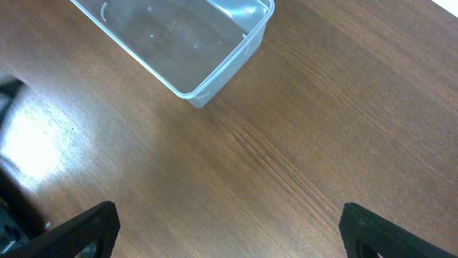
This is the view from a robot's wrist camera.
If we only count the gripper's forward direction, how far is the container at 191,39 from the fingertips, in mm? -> About 379 millimetres
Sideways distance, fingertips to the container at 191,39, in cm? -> 6.7 centimetres to the left
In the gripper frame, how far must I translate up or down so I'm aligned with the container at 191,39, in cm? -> 4.3 centimetres up
